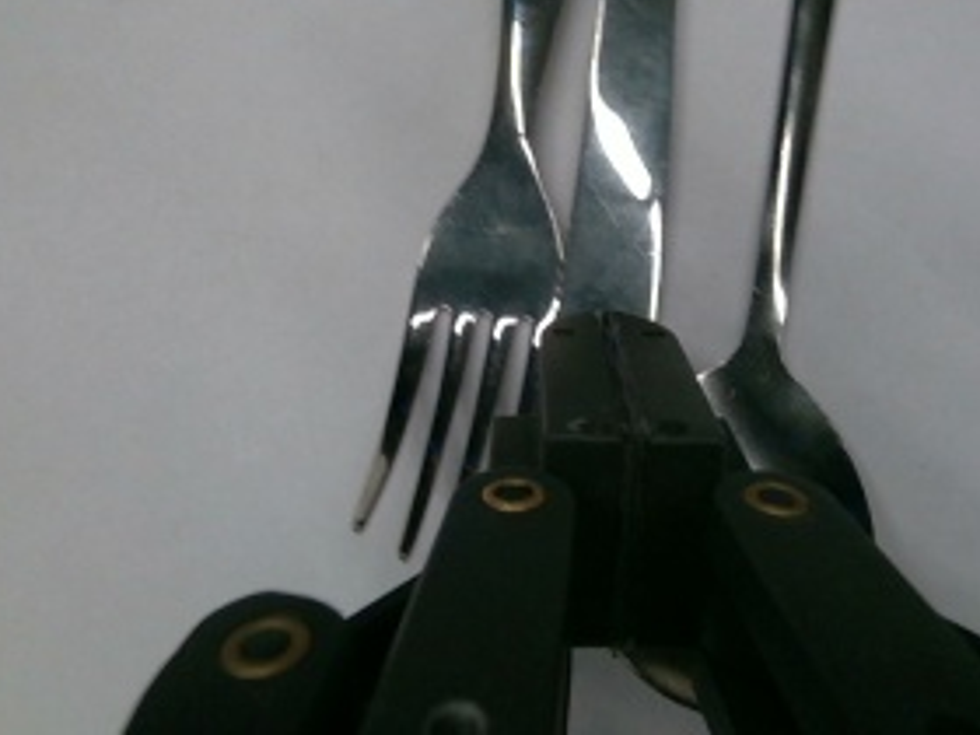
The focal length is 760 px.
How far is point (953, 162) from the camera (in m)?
0.126
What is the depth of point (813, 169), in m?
0.127
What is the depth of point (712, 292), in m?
0.121
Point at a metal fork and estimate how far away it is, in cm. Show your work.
Position in the image: (491, 253)
Edge pixels: (444, 212), (559, 242)
Apparent size = sqrt((559 - 444)**2 + (242 - 212)**2) = 119 px
Actual size ~ 2.0 cm
Depth = focal length * actual size / apparent size = 760 * 2.0 / 119 = 12.8 cm
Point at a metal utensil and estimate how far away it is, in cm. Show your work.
Position in the image: (614, 236)
Edge pixels: (590, 101), (670, 107)
Apparent size = sqrt((670 - 590)**2 + (107 - 101)**2) = 80 px
Actual size ~ 1.4 cm
Depth = focal length * actual size / apparent size = 760 * 1.4 / 80 = 13.3 cm
